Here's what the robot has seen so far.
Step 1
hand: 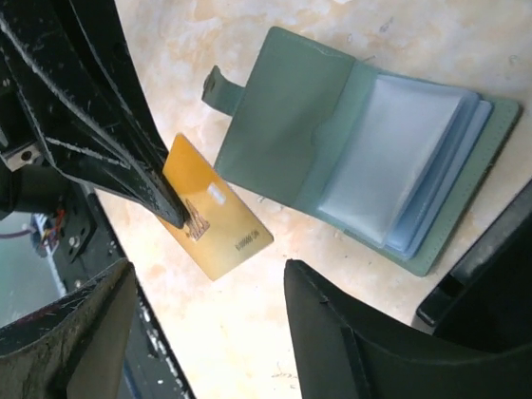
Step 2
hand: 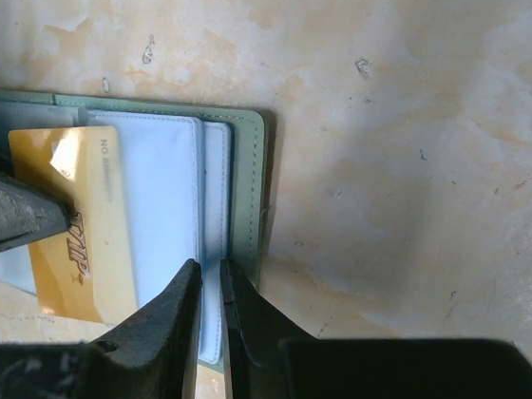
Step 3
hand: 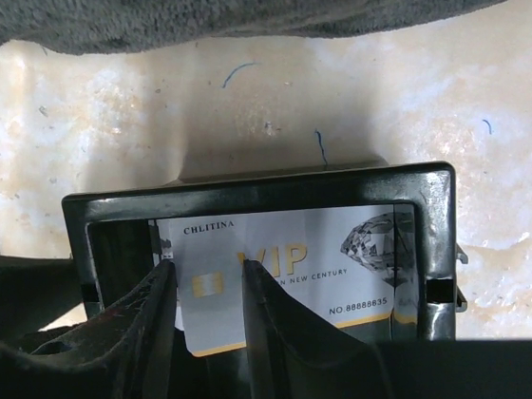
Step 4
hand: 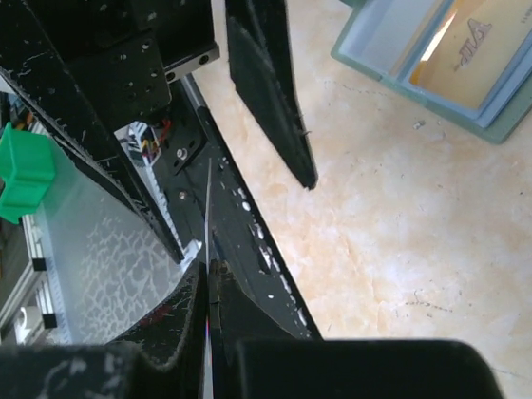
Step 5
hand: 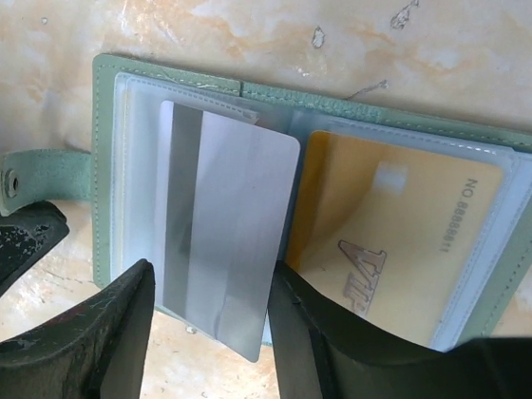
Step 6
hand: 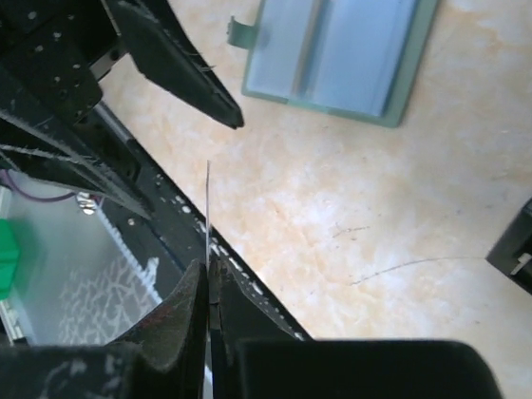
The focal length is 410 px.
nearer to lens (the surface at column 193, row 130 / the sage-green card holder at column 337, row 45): The sage-green card holder at column 337, row 45
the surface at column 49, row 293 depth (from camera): 67.9 cm
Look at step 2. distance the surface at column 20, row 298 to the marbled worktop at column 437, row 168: 21.8 cm
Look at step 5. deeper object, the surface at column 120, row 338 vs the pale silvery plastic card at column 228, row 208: The pale silvery plastic card at column 228, row 208
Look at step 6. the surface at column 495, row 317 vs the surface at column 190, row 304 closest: The surface at column 190, row 304
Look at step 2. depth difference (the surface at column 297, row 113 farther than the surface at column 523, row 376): 10.0 cm
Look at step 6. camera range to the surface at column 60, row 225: 64.6 cm
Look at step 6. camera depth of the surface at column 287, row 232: 37.0 cm
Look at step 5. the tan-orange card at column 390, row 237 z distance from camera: 14.0 cm
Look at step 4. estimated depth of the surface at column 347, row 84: 36.1 cm
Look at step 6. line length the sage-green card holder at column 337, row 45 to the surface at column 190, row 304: 28.8 cm
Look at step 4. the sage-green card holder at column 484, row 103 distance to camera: 28.3 cm
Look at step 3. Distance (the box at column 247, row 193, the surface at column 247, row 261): 2.4 cm
